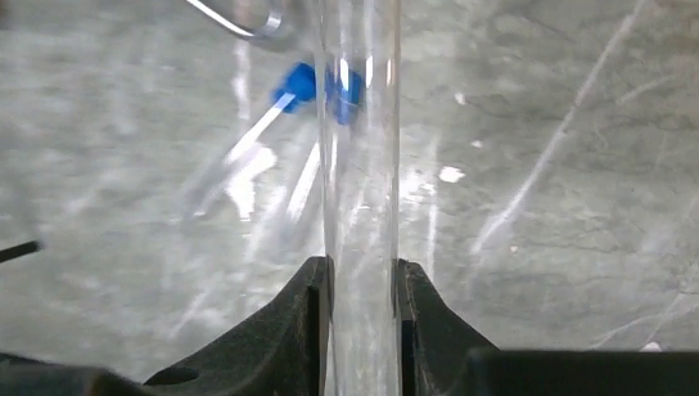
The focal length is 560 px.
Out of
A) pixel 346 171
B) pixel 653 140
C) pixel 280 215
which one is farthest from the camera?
pixel 280 215

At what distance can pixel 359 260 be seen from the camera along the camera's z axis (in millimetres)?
138

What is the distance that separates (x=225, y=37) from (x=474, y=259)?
12.9 centimetres

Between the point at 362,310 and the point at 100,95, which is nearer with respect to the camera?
the point at 362,310

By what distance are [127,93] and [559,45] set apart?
0.170m

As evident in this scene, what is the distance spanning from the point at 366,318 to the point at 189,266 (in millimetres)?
140

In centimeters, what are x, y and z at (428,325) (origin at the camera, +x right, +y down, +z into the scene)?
(1.4, 2.2, 9.6)

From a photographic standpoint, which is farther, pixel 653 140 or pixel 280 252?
pixel 280 252

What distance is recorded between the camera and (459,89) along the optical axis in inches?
7.82

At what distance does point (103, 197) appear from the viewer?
0.842 feet

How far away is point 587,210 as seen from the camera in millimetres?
199

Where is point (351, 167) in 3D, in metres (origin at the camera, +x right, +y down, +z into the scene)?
(0.001, -0.007, 0.133)

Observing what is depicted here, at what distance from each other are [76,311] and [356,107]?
22.2cm

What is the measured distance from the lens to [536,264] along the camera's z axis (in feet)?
0.694

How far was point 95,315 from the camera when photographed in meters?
0.282

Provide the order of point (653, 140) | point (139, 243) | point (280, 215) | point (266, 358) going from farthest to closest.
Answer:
1. point (139, 243)
2. point (280, 215)
3. point (653, 140)
4. point (266, 358)

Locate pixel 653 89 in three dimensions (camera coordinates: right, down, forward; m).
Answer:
(0.102, -0.037, 0.181)

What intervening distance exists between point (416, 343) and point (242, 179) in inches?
6.18

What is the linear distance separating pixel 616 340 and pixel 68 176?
0.802 feet

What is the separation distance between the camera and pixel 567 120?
0.628ft

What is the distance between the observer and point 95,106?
242mm

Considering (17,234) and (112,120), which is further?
(17,234)

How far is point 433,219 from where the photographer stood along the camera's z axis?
0.713 feet
